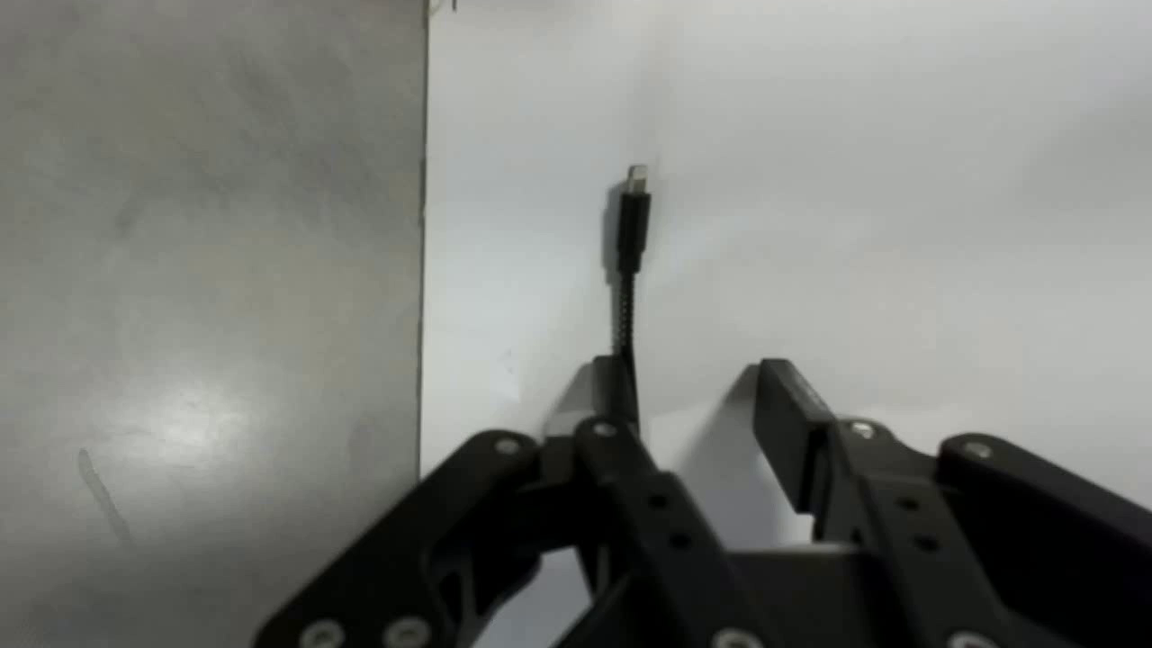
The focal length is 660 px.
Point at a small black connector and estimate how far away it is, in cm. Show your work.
Pixel: (634, 201)
Opposite edges: (628, 274), (638, 165)
Span in pixels = sqrt((638 - 628)**2 + (274 - 165)**2) = 109 px
Physical span ~ 2.7 cm
Depth = focal length * physical span / span in pixels = 660 * 2.7 / 109 = 16.3 cm
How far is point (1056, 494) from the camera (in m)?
0.106
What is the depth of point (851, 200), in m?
0.167
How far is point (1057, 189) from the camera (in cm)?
16.5
